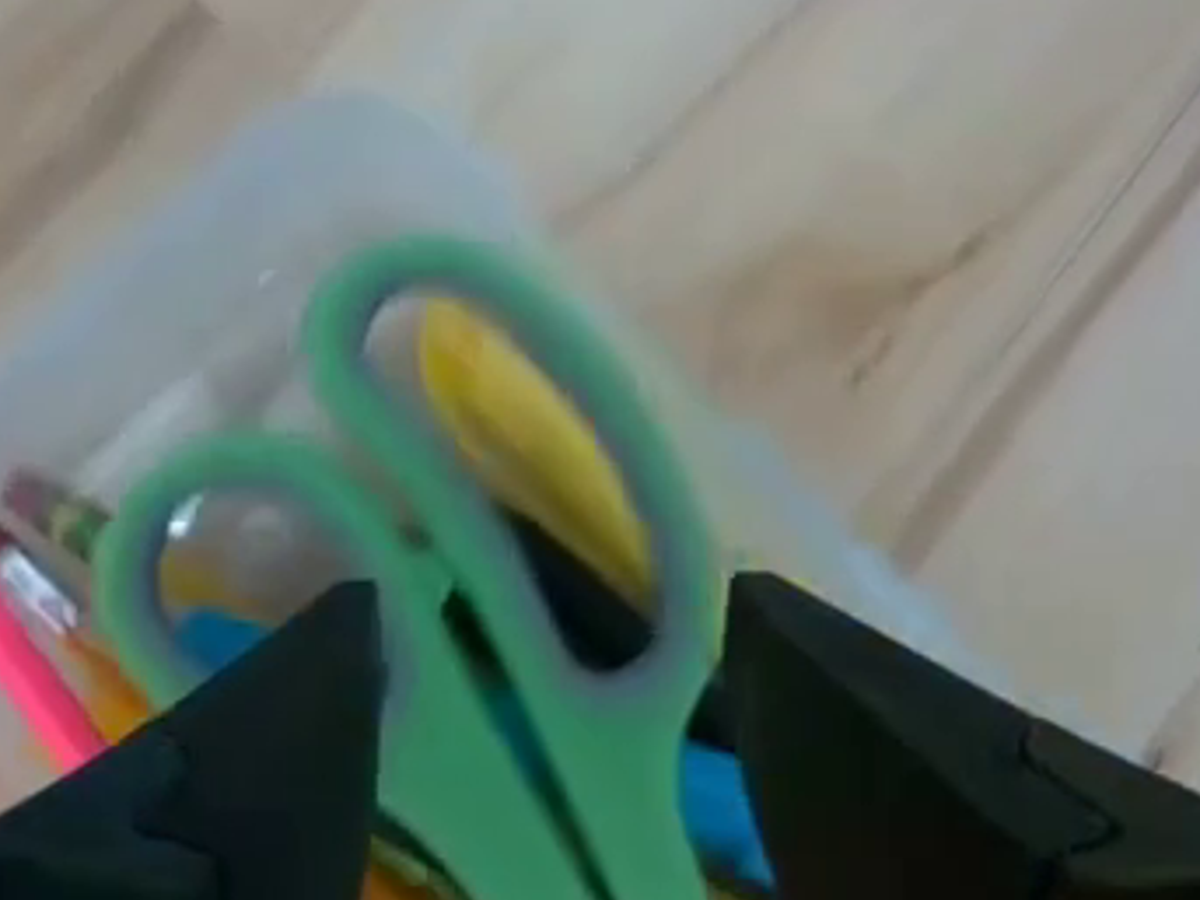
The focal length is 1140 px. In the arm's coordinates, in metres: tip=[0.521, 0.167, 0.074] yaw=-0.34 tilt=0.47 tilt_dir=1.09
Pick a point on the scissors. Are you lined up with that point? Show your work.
Scissors: at (575, 849)
Where the gripper would land: (512, 613)
Gap right in the picture ≈ 0.009 m
Gap up in the picture ≈ -0.033 m
Picture right, in the arm's axes = (cos(yaw), sin(yaw)) = (cos(-0.34), sin(-0.34)) = (0.943, -0.333)
Picture up, in the arm's axes = (-sin(yaw), cos(yaw)) = (0.333, 0.943)
Move = gap right × picture right + gap up × picture up = 0.009 × (0.943, -0.333) + (-0.033) × (0.333, 0.943) = (-0.003, -0.034) m
New position = tip + move = (0.521, 0.167) + (-0.003, -0.034) = (0.518, 0.133) m
Distance to move = √((-0.003)² + (-0.034)²) = 0.034 m
Lined up (within 0.02 m)? 0.034 ≥ 0.02, so no
